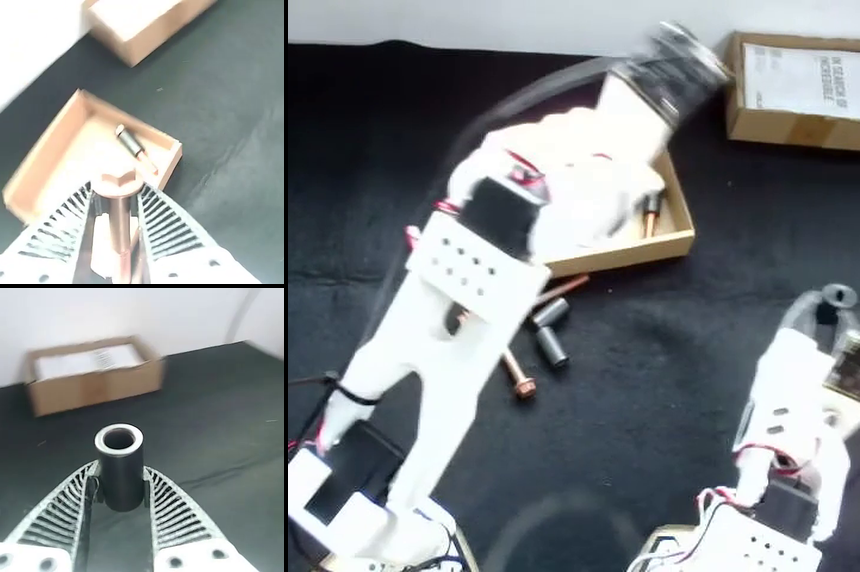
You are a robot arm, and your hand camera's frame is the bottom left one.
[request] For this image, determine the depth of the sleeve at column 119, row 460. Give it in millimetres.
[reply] 105 mm, roughly.
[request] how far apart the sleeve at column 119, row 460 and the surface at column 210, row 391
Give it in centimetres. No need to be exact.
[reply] approx 33 cm
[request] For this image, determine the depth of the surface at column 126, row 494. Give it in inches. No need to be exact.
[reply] The surface at column 126, row 494 sits about 5 in away.
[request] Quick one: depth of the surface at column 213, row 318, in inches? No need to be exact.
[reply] 20 in.
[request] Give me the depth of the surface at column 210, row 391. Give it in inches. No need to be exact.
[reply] About 16 in.
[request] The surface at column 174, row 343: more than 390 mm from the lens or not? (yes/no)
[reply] Yes
